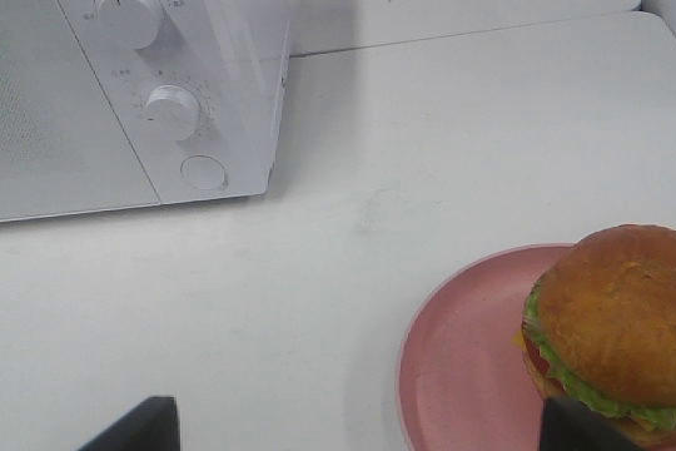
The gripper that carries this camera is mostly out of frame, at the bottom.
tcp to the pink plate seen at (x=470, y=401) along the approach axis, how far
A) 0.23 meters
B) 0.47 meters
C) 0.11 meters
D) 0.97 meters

A) 0.23 meters

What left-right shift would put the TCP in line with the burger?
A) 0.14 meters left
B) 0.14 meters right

B) 0.14 meters right

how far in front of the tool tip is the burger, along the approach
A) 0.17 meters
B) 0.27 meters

A) 0.17 meters

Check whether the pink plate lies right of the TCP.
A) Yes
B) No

A) Yes

